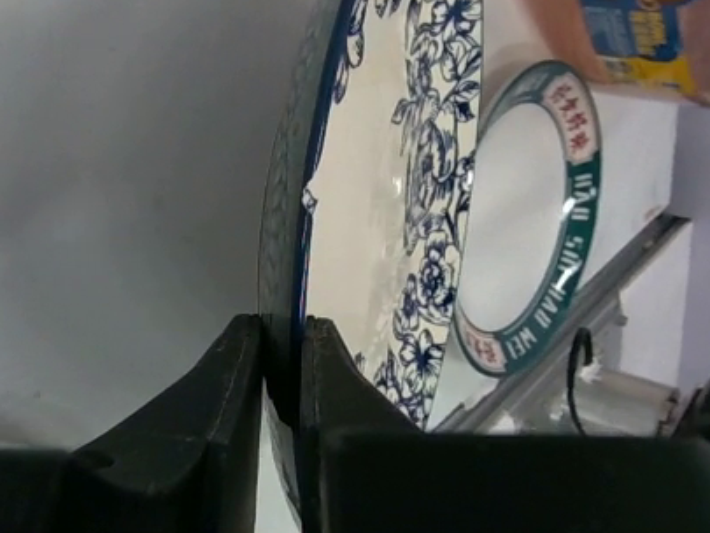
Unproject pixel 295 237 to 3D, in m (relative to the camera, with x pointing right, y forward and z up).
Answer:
(-0.011, 0.125, 0.005)

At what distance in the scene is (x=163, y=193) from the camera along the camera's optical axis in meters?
0.242

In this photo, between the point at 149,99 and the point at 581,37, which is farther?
the point at 581,37

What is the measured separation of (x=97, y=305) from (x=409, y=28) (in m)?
0.138

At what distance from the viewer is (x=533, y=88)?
1.375ft

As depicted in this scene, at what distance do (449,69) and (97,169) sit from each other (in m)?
0.127

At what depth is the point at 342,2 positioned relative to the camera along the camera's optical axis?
131 mm

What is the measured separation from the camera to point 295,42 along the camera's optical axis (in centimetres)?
27.5

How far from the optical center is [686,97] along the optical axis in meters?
0.415

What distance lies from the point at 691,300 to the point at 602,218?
294mm

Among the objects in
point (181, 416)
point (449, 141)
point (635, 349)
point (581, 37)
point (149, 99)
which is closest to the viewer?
point (181, 416)

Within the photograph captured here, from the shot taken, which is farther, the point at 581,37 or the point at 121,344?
the point at 581,37

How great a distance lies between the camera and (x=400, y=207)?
0.242 meters

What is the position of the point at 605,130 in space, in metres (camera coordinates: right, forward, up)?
(0.198, 0.553, 0.108)

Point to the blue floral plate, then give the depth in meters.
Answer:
(402, 177), 0.239 meters

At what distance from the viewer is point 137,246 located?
0.238 meters

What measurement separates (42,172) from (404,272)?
12.6 cm

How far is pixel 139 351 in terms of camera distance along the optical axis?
24.8 cm
